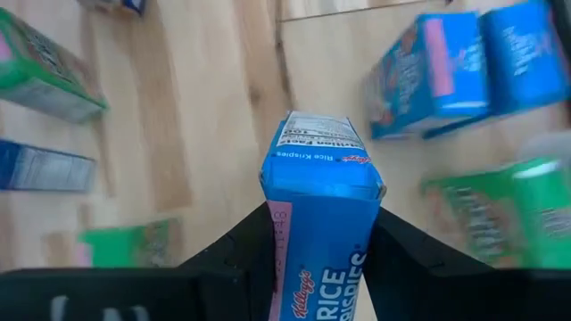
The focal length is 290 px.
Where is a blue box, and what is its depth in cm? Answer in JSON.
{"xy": [319, 178], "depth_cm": 8.7}
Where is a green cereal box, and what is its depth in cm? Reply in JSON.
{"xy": [500, 209], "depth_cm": 20.4}
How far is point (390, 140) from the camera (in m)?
0.31
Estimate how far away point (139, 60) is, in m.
0.36
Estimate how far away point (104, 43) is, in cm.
36.1
